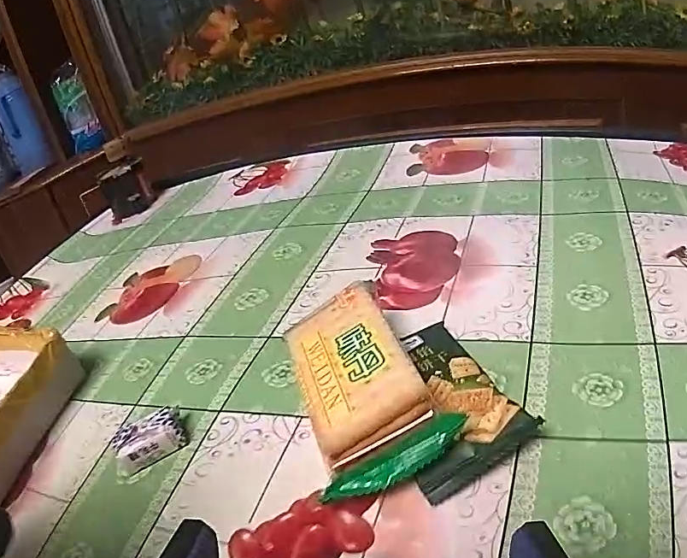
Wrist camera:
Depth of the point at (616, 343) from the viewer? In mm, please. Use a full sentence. The point at (616, 343) appears at a camera distance of 219 millimetres.
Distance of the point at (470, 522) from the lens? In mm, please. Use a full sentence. The point at (470, 522) has a depth from the camera of 163 millimetres.
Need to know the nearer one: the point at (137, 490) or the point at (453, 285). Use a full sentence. Of the point at (137, 490) and the point at (453, 285), nearest the camera position is the point at (137, 490).
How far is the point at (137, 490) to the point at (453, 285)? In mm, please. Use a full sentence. The real-world distance between the point at (137, 490) and the point at (453, 285) is approximately 196 millimetres.
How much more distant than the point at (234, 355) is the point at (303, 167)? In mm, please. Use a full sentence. Depth-wise, the point at (303, 167) exceeds the point at (234, 355) by 240 millimetres.
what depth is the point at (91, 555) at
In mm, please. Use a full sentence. The estimated depth of the point at (91, 555) from the camera is 186 millimetres.
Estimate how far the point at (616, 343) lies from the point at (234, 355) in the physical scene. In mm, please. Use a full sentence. The point at (234, 355) and the point at (616, 343) sit about 198 millimetres from each other.
